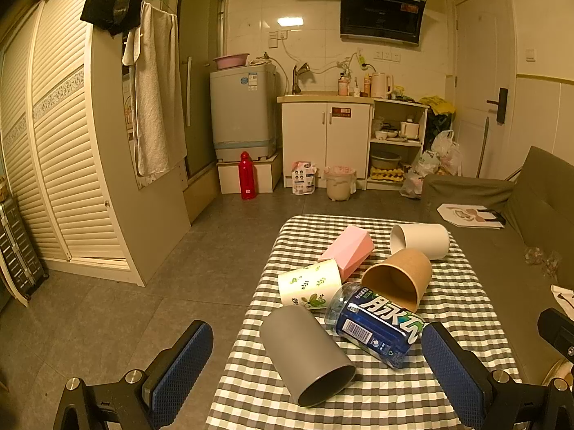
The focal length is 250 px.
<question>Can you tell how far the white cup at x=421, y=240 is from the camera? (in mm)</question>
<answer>415</answer>
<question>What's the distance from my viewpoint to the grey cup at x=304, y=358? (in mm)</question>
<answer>222</answer>
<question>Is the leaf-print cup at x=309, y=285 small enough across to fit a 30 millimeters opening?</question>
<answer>No.</answer>
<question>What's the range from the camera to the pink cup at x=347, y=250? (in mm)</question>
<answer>399</answer>
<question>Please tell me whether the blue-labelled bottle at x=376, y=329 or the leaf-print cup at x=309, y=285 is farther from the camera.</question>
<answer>leaf-print cup</answer>
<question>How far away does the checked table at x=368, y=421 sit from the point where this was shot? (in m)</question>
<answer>0.22</answer>
